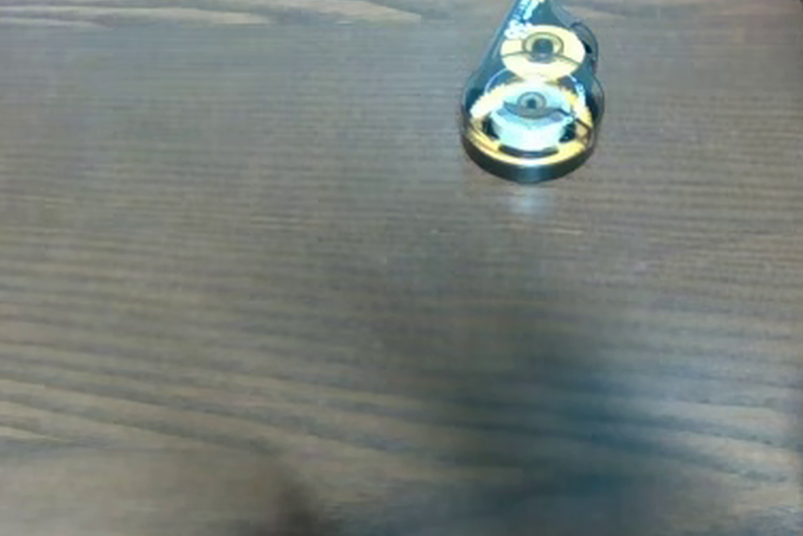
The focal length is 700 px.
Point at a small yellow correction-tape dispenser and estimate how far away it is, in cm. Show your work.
Pixel: (530, 95)
Endpoints: (488, 53), (600, 116)
Apparent span = sqrt((600 - 488)^2 + (116 - 53)^2) = 129 px
Actual span ≈ 4.4 cm
Distance = focal length * actual span / apparent span = 700 * 4.4 / 129 = 23.9 cm
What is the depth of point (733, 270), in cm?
20.5
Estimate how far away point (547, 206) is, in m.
0.222
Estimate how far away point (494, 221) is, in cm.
22.1
